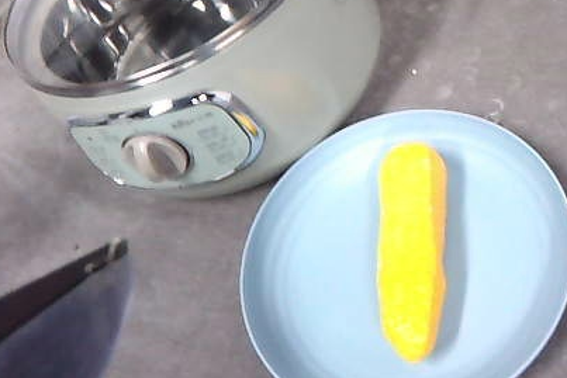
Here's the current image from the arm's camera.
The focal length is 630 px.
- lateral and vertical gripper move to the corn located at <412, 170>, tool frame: Right: 1.3 inches; down: 3.4 inches.
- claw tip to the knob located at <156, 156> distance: 11.1 inches.
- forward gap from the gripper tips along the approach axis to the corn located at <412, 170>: 9.2 inches.
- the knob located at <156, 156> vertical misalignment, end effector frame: Down: 3.2 inches.
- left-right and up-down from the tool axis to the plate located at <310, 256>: Left: 1.2 inches; down: 5.9 inches.
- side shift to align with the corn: Right: 1.3 inches.
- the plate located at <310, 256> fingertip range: 11.2 inches.
